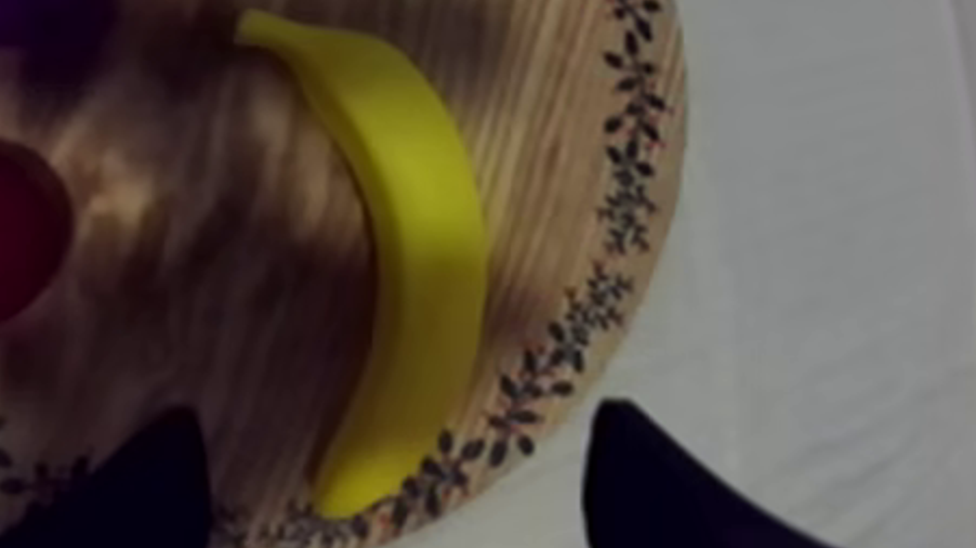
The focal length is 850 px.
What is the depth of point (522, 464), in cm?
28.1
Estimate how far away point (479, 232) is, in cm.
22.9
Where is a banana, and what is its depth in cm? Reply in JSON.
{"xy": [410, 250], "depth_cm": 22.4}
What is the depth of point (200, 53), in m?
0.235
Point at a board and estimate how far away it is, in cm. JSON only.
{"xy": [200, 152], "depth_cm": 23.7}
